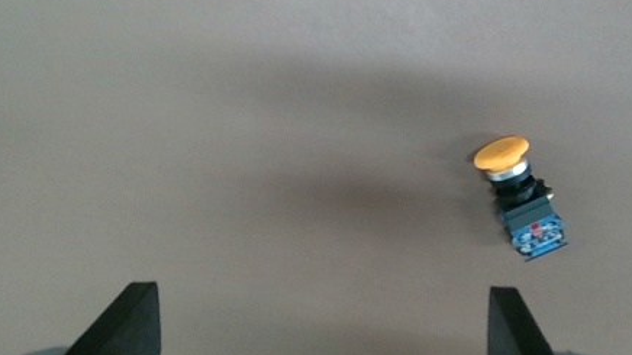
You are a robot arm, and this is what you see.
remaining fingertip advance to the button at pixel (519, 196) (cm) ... 22
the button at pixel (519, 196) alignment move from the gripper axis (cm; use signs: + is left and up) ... [-12, -3]
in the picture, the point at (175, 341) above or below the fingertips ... below
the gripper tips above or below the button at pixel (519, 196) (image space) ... below
